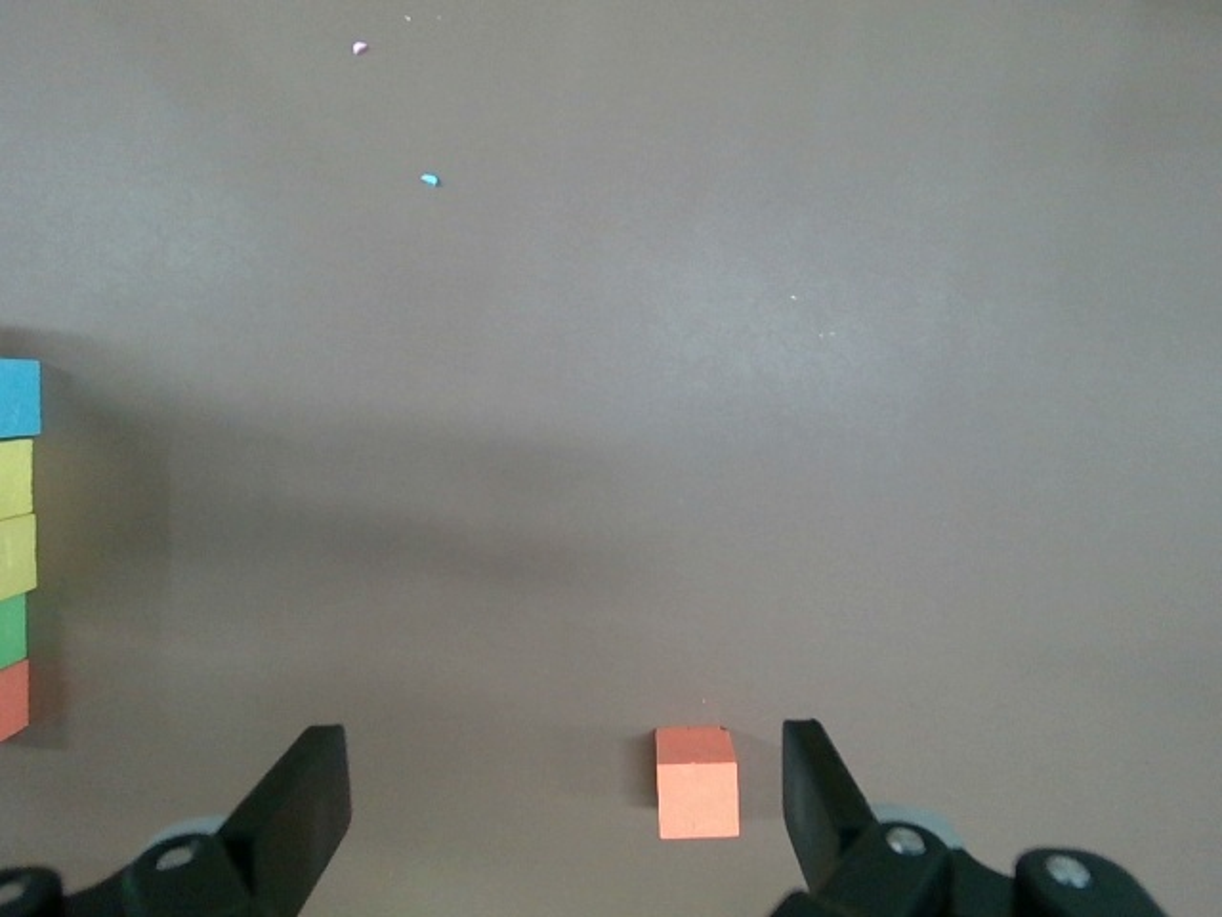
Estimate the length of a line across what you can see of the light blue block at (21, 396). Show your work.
Actual size ~ 5.9 cm
Opposite edges: (21, 360), (21, 436)
Size in pixels = 436 - 360 = 76 px
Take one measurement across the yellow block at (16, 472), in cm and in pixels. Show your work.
Actual size ~ 5.9 cm
Opposite edges: (16, 440), (16, 514)
Size in pixels = 514 - 440 = 74 px
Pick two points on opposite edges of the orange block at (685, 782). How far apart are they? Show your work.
Actual size ~ 6.0 cm
Opposite edges: (657, 784), (737, 781)
Size in pixels = sqrt((737 - 657)**2 + (784 - 781)**2) = 80 px
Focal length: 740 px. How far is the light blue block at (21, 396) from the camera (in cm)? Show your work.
Distance from the camera = focal length * actual size / size in pixels = 740 * 5.9 / 76 = 57.4 cm
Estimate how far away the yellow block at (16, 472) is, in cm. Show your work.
Distance from the camera = focal length * actual size / size in pixels = 740 * 5.9 / 74 = 59.0 cm
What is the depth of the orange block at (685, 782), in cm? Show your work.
Distance from the camera = focal length * actual size / size in pixels = 740 * 6.0 / 80 = 55.5 cm
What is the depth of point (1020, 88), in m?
0.539
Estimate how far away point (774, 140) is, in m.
0.547
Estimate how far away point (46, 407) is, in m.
0.580
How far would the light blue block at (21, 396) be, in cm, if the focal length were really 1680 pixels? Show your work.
Distance from the camera = focal length * actual size / size in pixels = 1680 * 5.9 / 76 = 130.4 cm
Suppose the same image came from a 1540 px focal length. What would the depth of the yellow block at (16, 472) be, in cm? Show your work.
Distance from the camera = focal length * actual size / size in pixels = 1540 * 5.9 / 74 = 122.8 cm
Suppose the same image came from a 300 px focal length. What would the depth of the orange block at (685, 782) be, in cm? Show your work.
Distance from the camera = focal length * actual size / size in pixels = 300 * 6.0 / 80 = 22.5 cm
